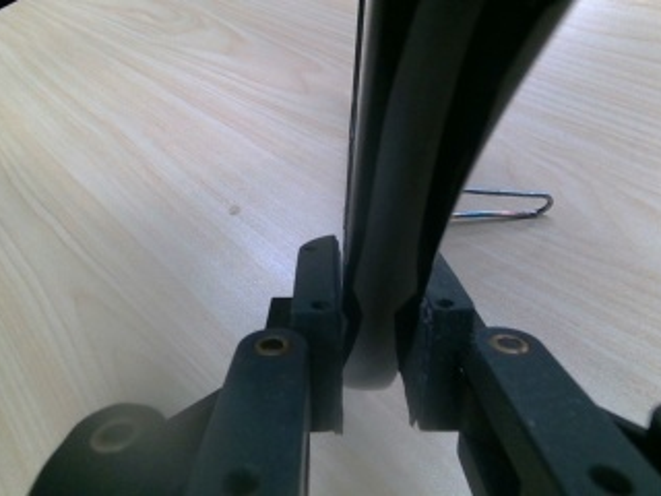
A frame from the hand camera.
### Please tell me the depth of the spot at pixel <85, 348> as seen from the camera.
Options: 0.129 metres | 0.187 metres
0.187 metres

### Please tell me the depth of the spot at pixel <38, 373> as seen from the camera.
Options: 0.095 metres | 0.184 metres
0.184 metres

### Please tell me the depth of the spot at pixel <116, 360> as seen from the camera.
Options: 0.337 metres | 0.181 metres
0.181 metres

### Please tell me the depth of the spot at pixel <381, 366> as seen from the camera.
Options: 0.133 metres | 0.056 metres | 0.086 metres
0.086 metres

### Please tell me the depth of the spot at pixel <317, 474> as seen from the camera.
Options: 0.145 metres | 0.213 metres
0.145 metres

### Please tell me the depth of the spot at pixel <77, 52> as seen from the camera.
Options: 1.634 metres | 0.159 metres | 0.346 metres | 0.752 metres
0.346 metres

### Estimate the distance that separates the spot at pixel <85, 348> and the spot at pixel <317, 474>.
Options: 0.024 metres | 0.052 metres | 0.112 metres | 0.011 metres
0.112 metres

